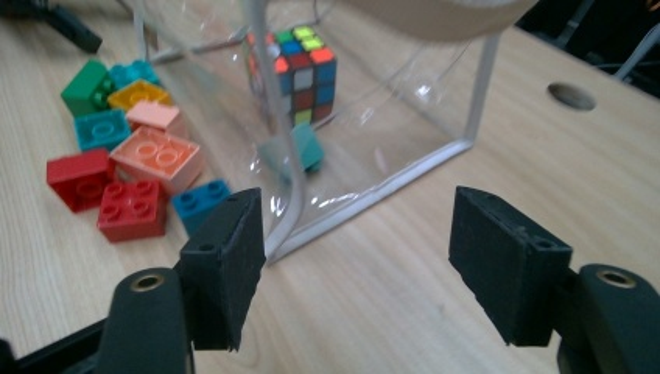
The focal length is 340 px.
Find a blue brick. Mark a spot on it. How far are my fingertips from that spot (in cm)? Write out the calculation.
Where the fingertips would meet: pixel (356, 206), depth ~ 11.2 cm
Blue brick: pixel (195, 203), depth ~ 19.3 cm
Ahead = object depth - fingertip depth = 19.3 - 11.2 = 8.1 cm
Right of the fingertips ~ -8.5 cm
Down from the fingertips ~ 0.3 cm
Distance = sqrt(ahead**2 + right**2 + down**2) = sqrt(8.1**2 + (-8.5)**2 + 0.3**2) = 11.7 cm
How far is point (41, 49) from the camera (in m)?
0.320
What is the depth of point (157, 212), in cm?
20.2
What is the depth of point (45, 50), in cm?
32.0
